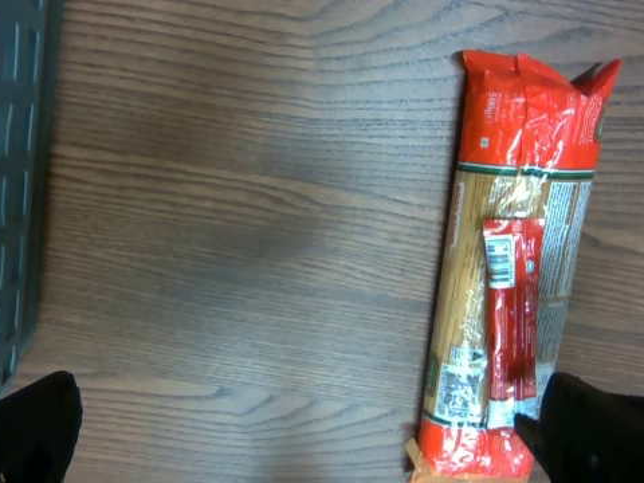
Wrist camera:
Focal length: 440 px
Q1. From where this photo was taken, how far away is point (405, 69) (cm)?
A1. Estimated at 27.2 centimeters.

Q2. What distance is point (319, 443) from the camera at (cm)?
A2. 34.2 centimeters, roughly.

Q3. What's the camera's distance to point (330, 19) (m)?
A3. Around 0.263 meters.

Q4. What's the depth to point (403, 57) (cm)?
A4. I'd say 27.1 centimeters.

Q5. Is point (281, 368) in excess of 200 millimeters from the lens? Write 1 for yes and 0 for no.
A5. 1

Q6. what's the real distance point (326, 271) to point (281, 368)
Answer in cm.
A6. approx 8.2 centimeters

